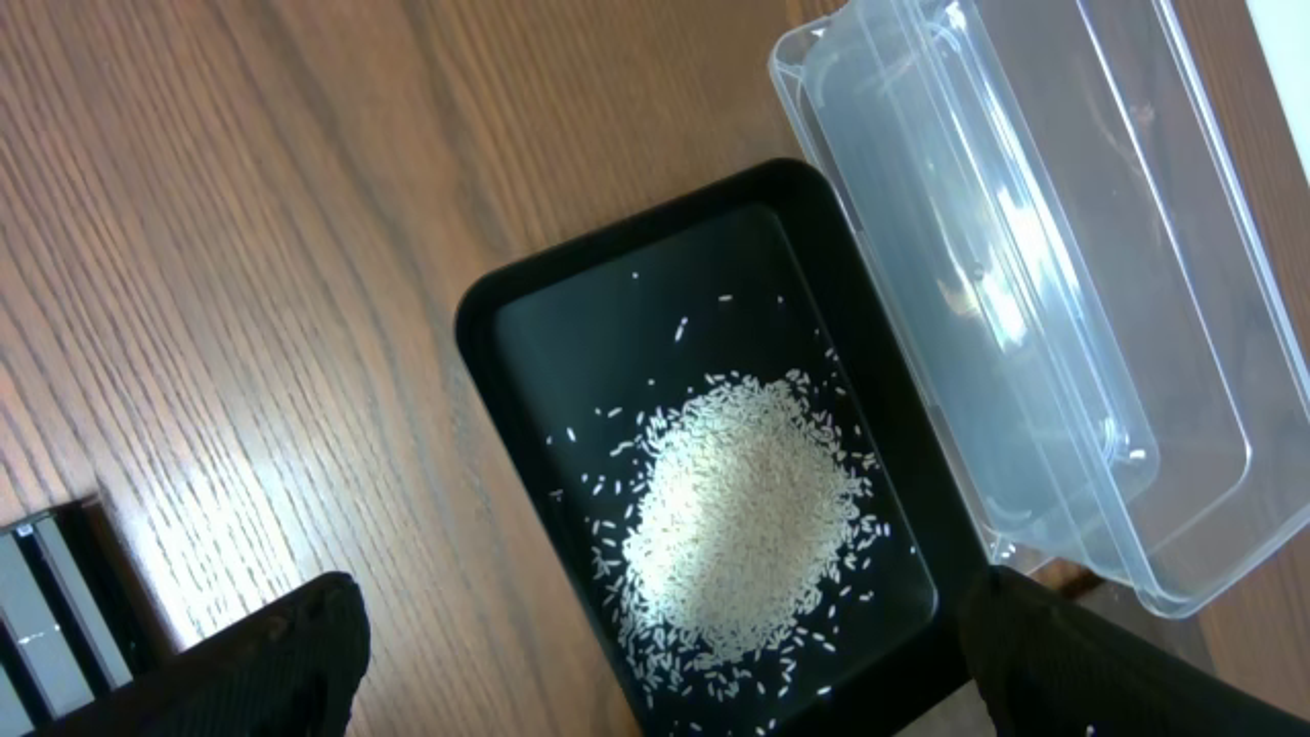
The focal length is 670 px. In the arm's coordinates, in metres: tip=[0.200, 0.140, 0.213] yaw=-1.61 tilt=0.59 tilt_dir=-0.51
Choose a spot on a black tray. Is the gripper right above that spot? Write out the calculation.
Black tray: pixel (570, 318)
Going straight down, the gripper lands at: (519, 471)
Error right in the picture ≈ 0.022 m
Error up in the picture ≈ 0.070 m
Picture right, in the arm's axes = (cos(yaw), sin(yaw)) = (cos(-1.61), sin(-1.61)) = (-0.039, -0.999)
Picture up, in the arm's axes = (-sin(yaw), cos(yaw)) = (0.999, -0.039)
Move = error right · picture right + error up · picture up = 0.022 · (-0.039, -0.999) + 0.070 · (0.999, -0.039) = (0.069, -0.025) m
Goal = tip + move = (0.200, 0.140) + (0.069, -0.025) = (0.269, 0.115) m
Length of the move = √(0.069² + (-0.025)²) = 0.073 m
Lined up (within 0.02 m)? 0.073 ≥ 0.02, so no
